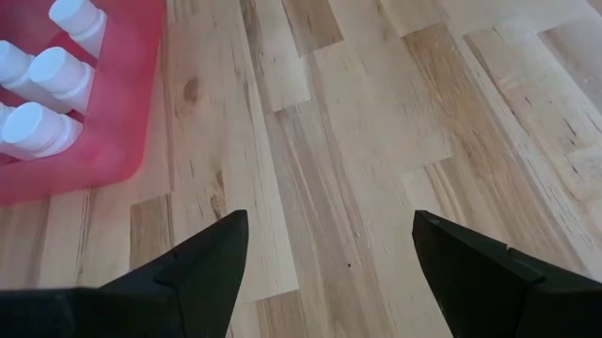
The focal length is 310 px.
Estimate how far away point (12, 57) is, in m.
0.27
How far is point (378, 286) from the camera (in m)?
0.19
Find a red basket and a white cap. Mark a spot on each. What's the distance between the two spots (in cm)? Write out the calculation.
Red basket: at (101, 160), depth: about 24.1 cm
White cap: at (32, 130), depth: about 22.2 cm
Difference across the image: about 4.3 cm
Depth difference = 24.1 - 22.2 = 1.9 cm
Straight-line distance = sqrt(difference across the image^2 + depth difference^2) = sqrt(4.3^2 + 1.9^2) = 4.7 cm
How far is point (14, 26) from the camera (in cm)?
36.6
